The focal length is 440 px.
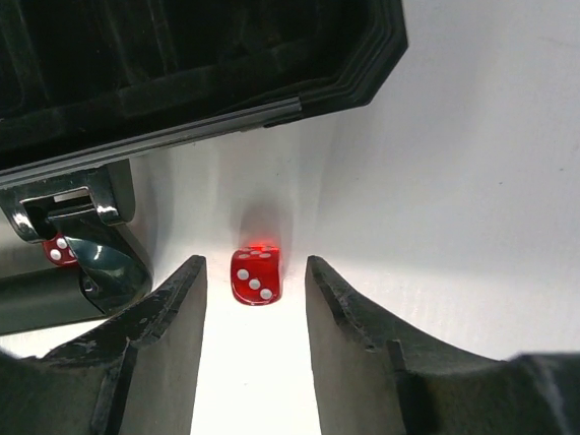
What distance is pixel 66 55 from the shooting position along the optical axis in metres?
0.14

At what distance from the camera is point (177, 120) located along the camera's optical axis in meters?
0.11

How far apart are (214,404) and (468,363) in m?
0.15

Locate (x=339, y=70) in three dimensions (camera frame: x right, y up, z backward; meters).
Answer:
(0.012, 0.035, -0.105)

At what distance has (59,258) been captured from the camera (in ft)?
0.51

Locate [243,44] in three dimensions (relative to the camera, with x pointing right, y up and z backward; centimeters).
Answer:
(-1.5, 5.6, -14.1)

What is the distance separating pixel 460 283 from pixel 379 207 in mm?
42

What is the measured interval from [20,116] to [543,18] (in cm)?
16.5

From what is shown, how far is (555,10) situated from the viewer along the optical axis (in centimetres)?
14.4

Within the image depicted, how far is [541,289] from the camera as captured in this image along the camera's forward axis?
16.7 centimetres

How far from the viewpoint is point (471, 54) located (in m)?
0.15

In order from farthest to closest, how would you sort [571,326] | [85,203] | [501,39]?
1. [571,326]
2. [501,39]
3. [85,203]

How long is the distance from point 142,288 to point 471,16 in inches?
5.72

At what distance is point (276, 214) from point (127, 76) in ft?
0.23

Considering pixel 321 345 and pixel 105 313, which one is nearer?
pixel 321 345

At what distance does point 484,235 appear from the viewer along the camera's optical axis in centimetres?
16.3

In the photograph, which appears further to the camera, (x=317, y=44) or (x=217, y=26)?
(x=217, y=26)

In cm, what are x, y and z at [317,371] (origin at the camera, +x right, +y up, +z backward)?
(0.7, -4.1, -11.9)

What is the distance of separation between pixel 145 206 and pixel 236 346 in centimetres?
6.8

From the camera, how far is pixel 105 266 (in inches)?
5.62

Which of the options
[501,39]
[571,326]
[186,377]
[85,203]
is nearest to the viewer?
[186,377]

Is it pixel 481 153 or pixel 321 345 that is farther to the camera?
pixel 481 153

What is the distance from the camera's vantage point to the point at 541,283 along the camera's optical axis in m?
0.17
